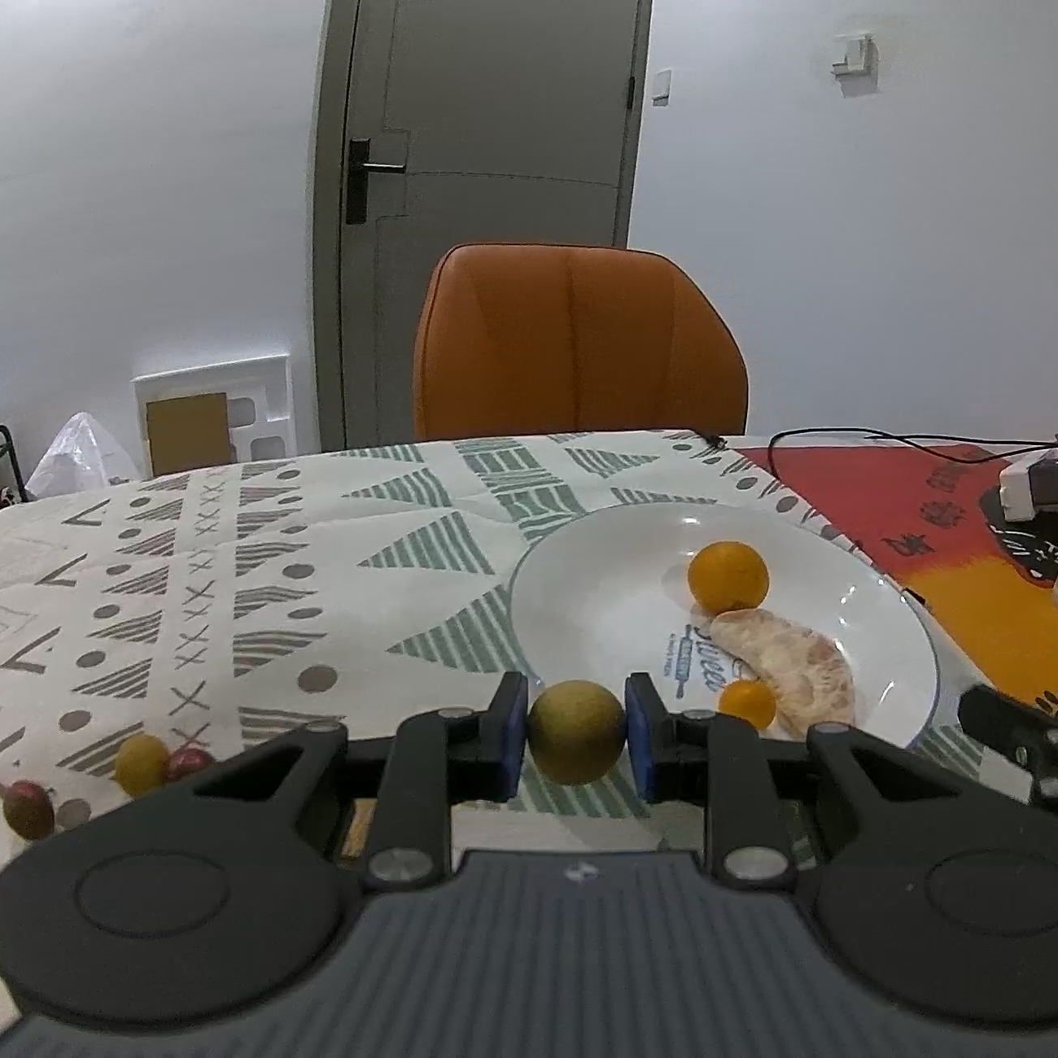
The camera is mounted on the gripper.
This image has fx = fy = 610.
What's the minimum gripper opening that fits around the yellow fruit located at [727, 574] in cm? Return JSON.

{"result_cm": 4.2}

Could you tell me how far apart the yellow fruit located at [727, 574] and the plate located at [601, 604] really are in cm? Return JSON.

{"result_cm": 6.7}

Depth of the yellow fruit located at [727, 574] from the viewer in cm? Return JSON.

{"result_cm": 30.5}

